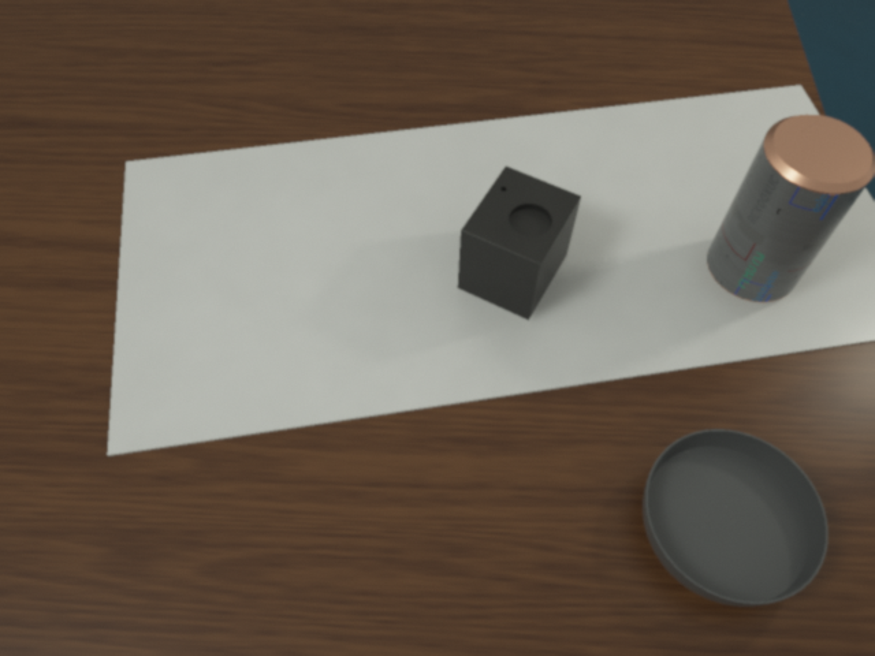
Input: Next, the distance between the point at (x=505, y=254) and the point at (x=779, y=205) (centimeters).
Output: 17 cm
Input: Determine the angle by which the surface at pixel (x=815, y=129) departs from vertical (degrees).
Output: 90 deg
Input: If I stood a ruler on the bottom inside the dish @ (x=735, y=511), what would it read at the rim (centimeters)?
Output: 2 cm
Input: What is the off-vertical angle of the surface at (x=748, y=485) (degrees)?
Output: 90 deg
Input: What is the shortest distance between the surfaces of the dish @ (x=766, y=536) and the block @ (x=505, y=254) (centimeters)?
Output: 13 cm
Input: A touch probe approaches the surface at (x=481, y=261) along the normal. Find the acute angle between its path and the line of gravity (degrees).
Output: 90 deg
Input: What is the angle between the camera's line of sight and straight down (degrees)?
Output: 32 deg
